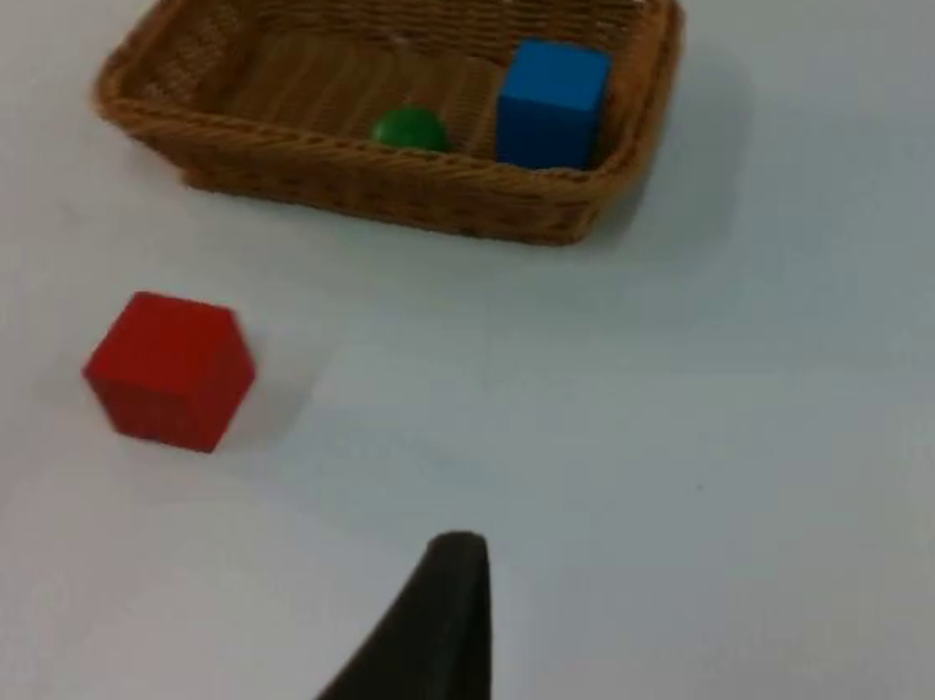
Query: After a horizontal flip of the picture, which one should I tell a viewer is the rightmost, the red cube near column 170, row 374 or the green ball?
Result: the red cube
Query: Measuring in pixels up from the bottom edge of the photo, is the red cube near column 170, row 374 at a lesser height than the green ball?
Result: yes
Query: From the camera's view, which side of the green ball should I push, left or right, to slide it toward the blue cube near column 557, row 81?
Result: left
Query: Nudging the basket near column 258, row 76 so it sits nearer the image's vertical centre line means moving it which way, left or right?
Result: right
Query: With y measured downward from the top of the image, whose center has the higher y number, the blue cube near column 557, row 81 or the red cube near column 170, row 374?
Result: the red cube
